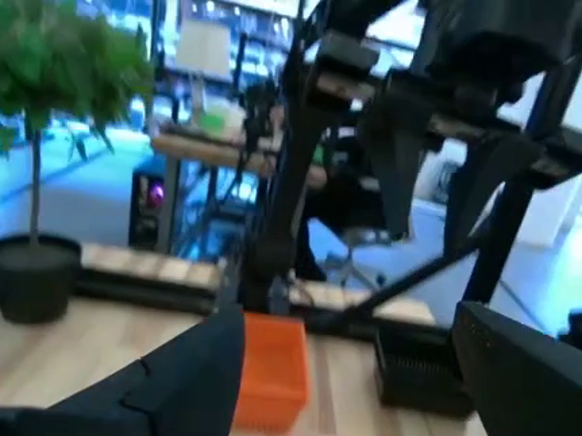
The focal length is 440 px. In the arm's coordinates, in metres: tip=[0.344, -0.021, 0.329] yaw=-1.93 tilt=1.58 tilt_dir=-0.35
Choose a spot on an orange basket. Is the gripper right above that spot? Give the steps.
Orange basket: pixel (273, 390)
Going straight down, the gripper lands: below the image
Error right in the image ≈ 0.005 m
Error up in the image ≈ 0.306 m
Image right, in the arm's axes = (cos(yaw), sin(yaw)) = (cos(-1.93), sin(-1.93)) = (-0.352, -0.936)
Image up, in the arm's axes = (-sin(yaw), cos(yaw)) = (0.936, -0.352)
Move = error right * image right + error up * image up = 0.005 * (-0.352, -0.936) + 0.306 * (0.936, -0.352) = (0.285, -0.112) m
Goal = tip + move = (0.344, -0.021) + (0.285, -0.112) = (0.629, -0.133) m
Distance to move = sqrt(0.285^2 + (-0.112)^2) = 0.306 m
Lined up (within 0.02 m)? 0.306 >= 0.02, so no
